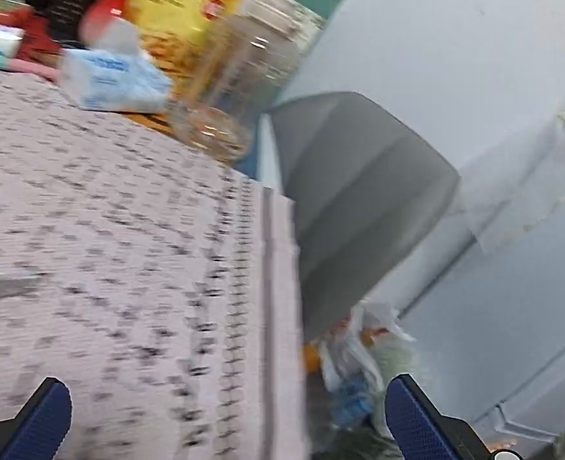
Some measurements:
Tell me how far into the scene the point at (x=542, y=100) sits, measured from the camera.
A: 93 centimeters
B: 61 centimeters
A
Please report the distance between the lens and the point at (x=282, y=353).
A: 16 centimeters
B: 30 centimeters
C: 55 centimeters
B
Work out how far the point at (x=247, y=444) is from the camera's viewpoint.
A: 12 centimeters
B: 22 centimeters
B
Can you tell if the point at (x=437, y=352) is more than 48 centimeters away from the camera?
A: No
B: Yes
B
